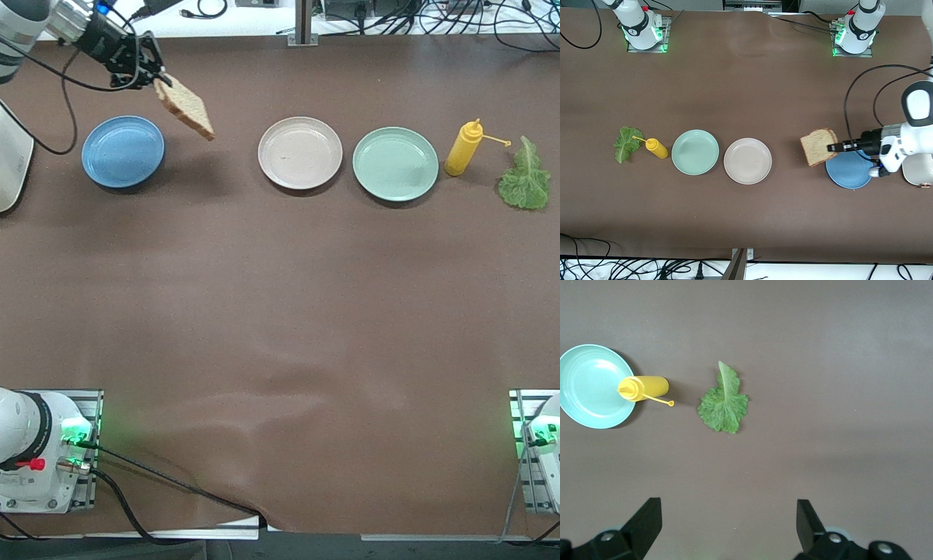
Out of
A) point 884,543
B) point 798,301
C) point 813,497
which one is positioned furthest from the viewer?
point 813,497

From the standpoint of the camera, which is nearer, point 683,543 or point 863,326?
point 863,326

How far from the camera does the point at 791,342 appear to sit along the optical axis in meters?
0.541

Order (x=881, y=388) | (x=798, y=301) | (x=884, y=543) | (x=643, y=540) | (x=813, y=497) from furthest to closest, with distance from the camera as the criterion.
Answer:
(x=813, y=497) > (x=881, y=388) > (x=798, y=301) > (x=643, y=540) > (x=884, y=543)

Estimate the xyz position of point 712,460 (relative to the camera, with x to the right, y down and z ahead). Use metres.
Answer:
(-0.088, 0.104, 0.600)

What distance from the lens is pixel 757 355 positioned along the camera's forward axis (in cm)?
54.8

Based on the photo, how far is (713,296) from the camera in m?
0.524

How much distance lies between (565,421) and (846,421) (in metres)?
0.715

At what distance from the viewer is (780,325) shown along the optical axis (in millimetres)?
534

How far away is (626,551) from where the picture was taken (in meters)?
0.092

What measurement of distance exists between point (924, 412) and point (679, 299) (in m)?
0.649

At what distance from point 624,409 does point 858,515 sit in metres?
0.674

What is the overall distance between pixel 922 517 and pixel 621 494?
0.822 meters

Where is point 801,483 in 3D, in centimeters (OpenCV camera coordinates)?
(14.5, 16.7, 60.9)

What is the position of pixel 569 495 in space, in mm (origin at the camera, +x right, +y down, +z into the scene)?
(-485, 206, 626)

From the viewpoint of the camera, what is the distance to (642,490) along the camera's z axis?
62.1 cm

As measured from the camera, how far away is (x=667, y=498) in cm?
62.4

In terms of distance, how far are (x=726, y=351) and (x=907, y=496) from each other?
1.995 ft

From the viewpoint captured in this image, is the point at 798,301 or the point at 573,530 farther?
the point at 573,530

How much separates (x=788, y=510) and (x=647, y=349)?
1.796 feet

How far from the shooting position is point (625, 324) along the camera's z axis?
0.538 m

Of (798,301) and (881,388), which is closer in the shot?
(798,301)

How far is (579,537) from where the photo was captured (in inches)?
25.57
